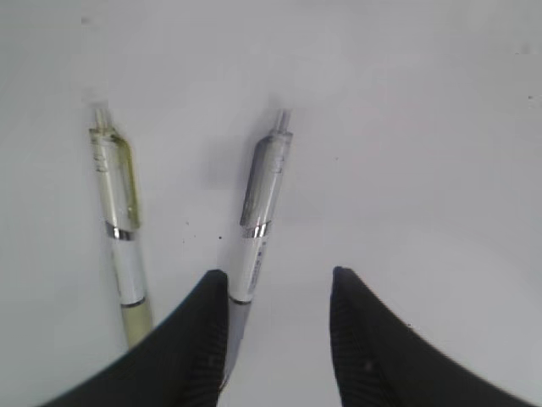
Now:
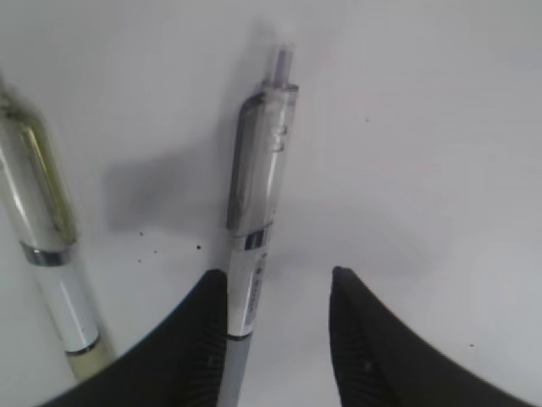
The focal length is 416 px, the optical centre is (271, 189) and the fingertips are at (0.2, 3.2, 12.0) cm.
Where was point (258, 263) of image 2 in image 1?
[260, 248]
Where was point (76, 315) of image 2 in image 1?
[132, 277]
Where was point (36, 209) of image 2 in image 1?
[120, 201]
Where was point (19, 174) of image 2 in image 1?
[113, 177]
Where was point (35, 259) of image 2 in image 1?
[113, 234]
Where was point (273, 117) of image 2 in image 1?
[276, 151]
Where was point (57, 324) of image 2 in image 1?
[118, 283]
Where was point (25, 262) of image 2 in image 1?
[106, 235]
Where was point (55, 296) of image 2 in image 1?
[121, 262]
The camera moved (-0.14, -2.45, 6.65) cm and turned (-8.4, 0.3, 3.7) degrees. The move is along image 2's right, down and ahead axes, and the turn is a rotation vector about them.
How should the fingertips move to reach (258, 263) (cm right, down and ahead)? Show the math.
Match in image 1: (260, 248)
Lens distortion: small
Corrected for the turn = (260, 248) rotated by (8.4, -0.3, -3.7) degrees = (260, 187)
Disparity in y = 187 − 263 = -76 px
Pixels from centre = 187 − 189 = -2 px
Depth = (focal length × move down − pixels from centre × move ahead) ÷ disparity = (416 × (-2.45) − (-2) × 6.65) ÷ (-76) = (-1019.2 − (-13.3)) ÷ (-76) = -1005.9 ÷ (-76) = 13.2 cm
Right of the camera = (x − centre x) × depth ÷ focal length = (258 − 271) × 13.2 ÷ 416 = -0.4 cm
Down from the camera = (y − centre y) × depth ÷ focal length = (263 − 189) × 13.2 ÷ 416 = 2.3 cm
From the fingertips = (right, down, depth) − fingertips = (-0.4, 2.3, 13.2) − (0.2, 3.2, 12.0) = (-0.6, -0.9, 1.2) cm
Between the fingers? maybe
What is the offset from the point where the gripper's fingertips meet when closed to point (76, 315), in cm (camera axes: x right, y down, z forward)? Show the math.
Match in image 1: (132, 277)
Lens distortion: small
Corrected for the turn = (132, 277) rotated by (8.4, -0.3, -3.7) degrees = (136, 224)
Disparity in y = 224 − 315 = -91 px
Pixels from centre = 224 − 189 = 35 px
Depth = (focal length × move down − pixels from centre × move ahead) ÷ disparity = (416 × (-2.45) − 35 × 6.65) ÷ (-91) = (-1019.2 − 232.75) ÷ (-91) = -1251.95 ÷ (-91) = 13.8 cm
Right of the camera = (x − centre x) × depth ÷ focal length = (76 − 271) × 13.8 ÷ 416 = -6.5 cm
Down from the camera = (y − centre y) × depth ÷ focal length = (315 − 189) × 13.8 ÷ 416 = 4.2 cm
From the fingertips = (right, down, depth) − fingertips = (-6.5, 4.2, 13.8) − (0.2, 3.2, 12.0) = (-6.7, 1.0, 1.8) cm
Between the fingers? no
